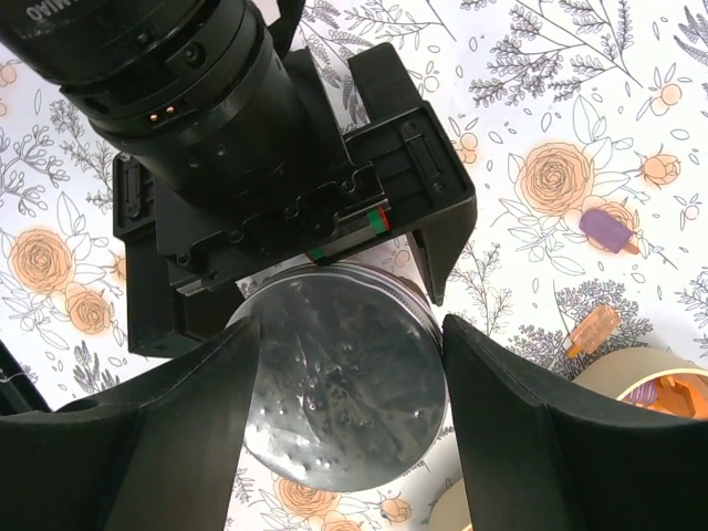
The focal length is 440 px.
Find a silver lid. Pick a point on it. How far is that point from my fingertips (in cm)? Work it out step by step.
Where the fingertips would meet: at (350, 326), depth ~ 14.9 cm
Silver lid: at (347, 404), depth ~ 15.4 cm
Forward = object depth - fingertip depth = 15.4 - 14.9 = 0.5 cm
Right of the fingertips ~ -0.1 cm
Down from the fingertips ~ 2.8 cm
Distance = sqrt(forward**2 + right**2 + down**2) = sqrt(0.5**2 + (-0.1)**2 + 2.8**2) = 2.8 cm
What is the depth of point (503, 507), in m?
0.087
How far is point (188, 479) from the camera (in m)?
0.086
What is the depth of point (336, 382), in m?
0.152
